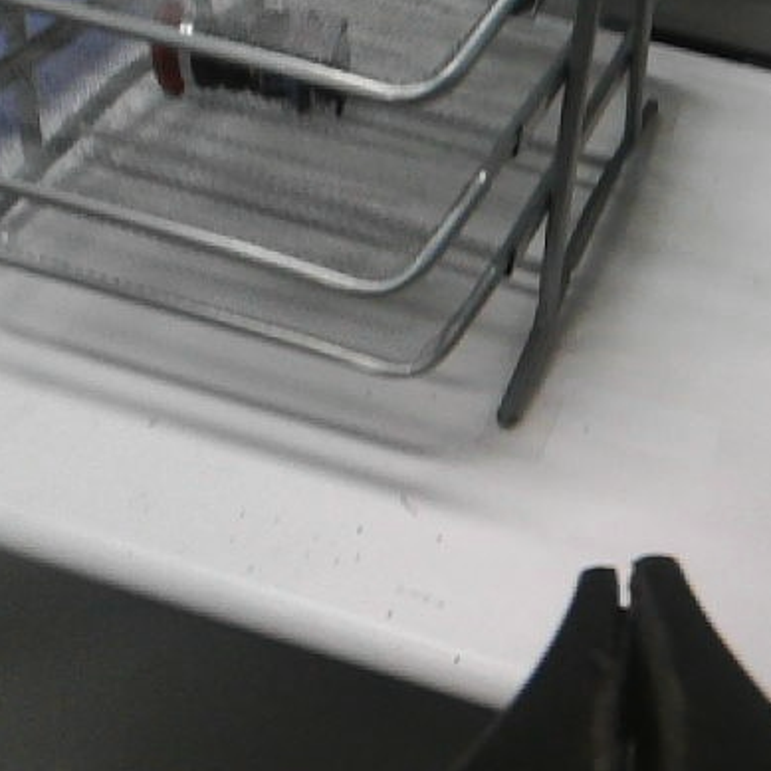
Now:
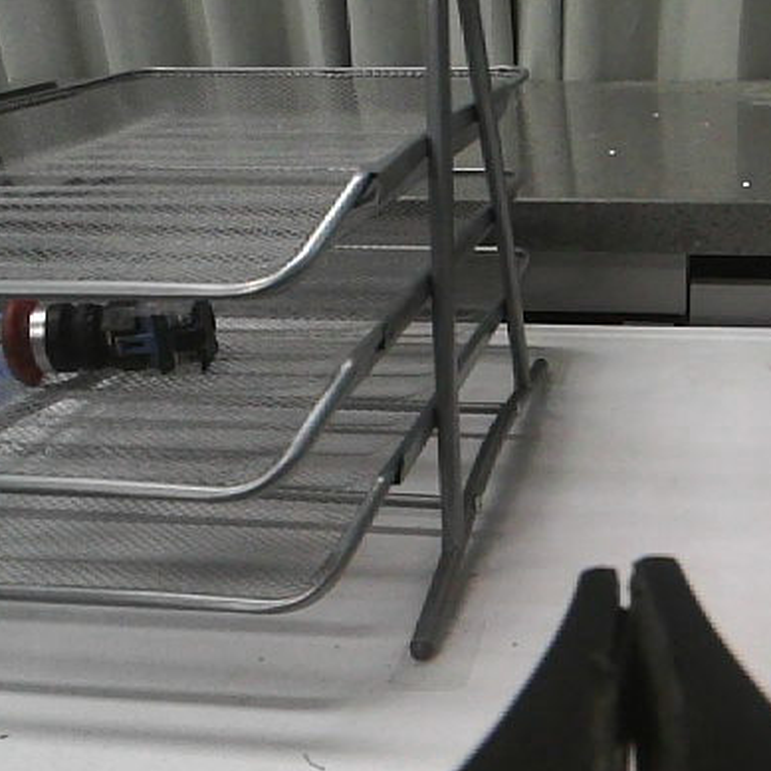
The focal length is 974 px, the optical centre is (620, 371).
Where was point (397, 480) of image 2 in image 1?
[508, 271]
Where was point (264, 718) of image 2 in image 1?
[369, 453]
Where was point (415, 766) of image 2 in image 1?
[492, 526]
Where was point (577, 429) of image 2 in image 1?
[676, 195]
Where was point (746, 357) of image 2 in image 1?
out of view
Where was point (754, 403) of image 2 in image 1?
out of view
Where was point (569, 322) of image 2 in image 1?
[688, 49]
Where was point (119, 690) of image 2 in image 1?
[247, 398]
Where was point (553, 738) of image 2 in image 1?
on the gripper
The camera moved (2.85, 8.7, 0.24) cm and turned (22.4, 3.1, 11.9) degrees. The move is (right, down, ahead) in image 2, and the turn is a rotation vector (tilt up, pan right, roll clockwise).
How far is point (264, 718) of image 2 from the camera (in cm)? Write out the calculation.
In image 1: (369, 453)
Lens distortion: small
Without the rotation = (369, 453) rotated by (-22.4, -3.1, -11.9) degrees = (344, 942)
Shift in y = 942 - 718 = 224 px
Pixels from centre = 942 - 371 = 571 px
Depth = (focal length × move down - pixels from centre × move ahead) / shift = (974 × 8.7 - 571 × 0.24) / 224 = (8473.8 - 137.04) / 224 = 8336.76 / 224 = 37.2 cm
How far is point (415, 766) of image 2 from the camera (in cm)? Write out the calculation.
In image 1: (492, 526)
Lens distortion: small
Without the rotation = (492, 526) rotated by (-22.4, -3.1, -11.9) degrees = (497, 1003)
Shift in y = 1003 - 766 = 237 px
Pixels from centre = 1003 - 371 = 632 px
Depth = (focal length × move down - pixels from centre × move ahead) / shift = (974 × 8.7 - 632 × 0.24) / 237 = (8473.8 - 151.68) / 237 = 8322.12 / 237 = 35.1 cm
